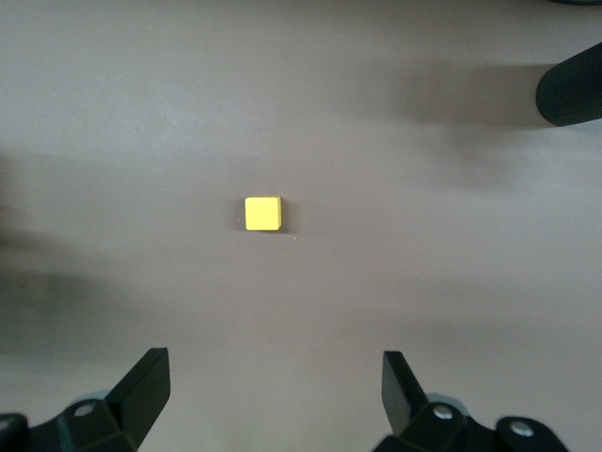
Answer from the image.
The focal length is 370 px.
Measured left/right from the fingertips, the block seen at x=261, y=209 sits 4.8 cm to the left.
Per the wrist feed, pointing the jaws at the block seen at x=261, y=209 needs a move up.
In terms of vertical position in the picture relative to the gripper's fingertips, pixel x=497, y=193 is further up.
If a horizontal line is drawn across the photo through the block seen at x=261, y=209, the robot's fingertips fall below it.
